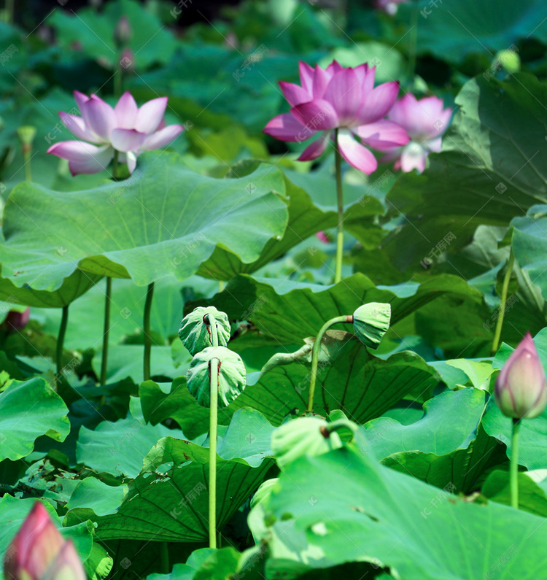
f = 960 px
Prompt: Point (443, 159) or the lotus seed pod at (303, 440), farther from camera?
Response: Point (443, 159).

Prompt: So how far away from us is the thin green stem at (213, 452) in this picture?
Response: Around 1.21m.

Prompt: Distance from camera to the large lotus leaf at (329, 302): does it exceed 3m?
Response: No.

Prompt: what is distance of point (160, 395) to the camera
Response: Around 1.50m.

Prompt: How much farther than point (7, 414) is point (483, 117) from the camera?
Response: Around 0.45m.

